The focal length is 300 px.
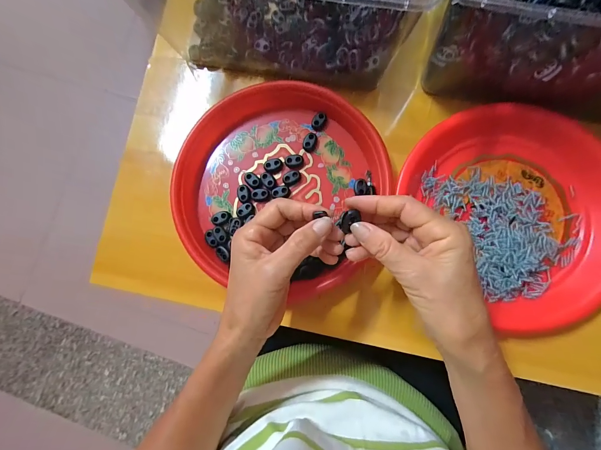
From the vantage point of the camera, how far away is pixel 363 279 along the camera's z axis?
328 millimetres

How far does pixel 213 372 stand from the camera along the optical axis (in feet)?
0.795

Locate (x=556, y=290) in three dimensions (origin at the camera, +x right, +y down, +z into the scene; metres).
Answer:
(0.266, 0.068, 0.307)

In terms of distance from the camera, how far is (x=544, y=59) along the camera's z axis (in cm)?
27.8

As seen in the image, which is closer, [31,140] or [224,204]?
[224,204]

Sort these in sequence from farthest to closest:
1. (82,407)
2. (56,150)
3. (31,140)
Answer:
(56,150) > (31,140) > (82,407)

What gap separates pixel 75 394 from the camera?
2.810 ft

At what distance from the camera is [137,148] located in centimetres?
39.0

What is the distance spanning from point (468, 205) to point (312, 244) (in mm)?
204

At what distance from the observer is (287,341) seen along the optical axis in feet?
1.292

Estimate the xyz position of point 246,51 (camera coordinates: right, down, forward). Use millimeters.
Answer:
(-67, -216, 369)

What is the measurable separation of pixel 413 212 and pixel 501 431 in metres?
0.174

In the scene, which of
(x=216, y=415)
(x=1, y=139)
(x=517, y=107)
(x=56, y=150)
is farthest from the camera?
(x=56, y=150)

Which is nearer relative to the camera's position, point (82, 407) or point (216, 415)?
point (216, 415)

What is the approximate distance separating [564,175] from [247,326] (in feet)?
1.196

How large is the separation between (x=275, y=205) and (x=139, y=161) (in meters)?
0.251

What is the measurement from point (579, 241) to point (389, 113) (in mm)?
302

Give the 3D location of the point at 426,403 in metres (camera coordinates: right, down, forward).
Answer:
(0.145, 0.205, 0.339)

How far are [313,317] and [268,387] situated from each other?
0.089m

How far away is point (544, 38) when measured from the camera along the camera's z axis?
274 mm

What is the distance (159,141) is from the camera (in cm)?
41.1

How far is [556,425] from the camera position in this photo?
0.681 m

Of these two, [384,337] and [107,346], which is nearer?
[384,337]
